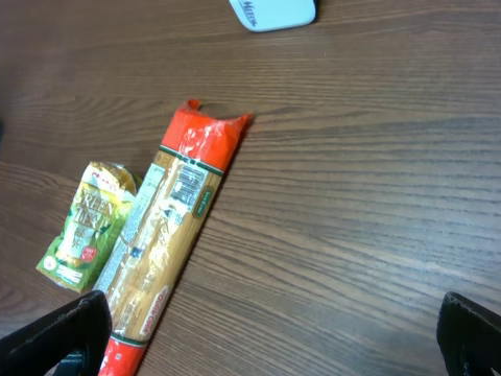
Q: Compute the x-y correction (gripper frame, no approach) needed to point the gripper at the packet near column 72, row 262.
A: 20.6 cm to the left, 14.2 cm down
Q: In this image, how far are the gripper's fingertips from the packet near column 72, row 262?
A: around 32.4 cm
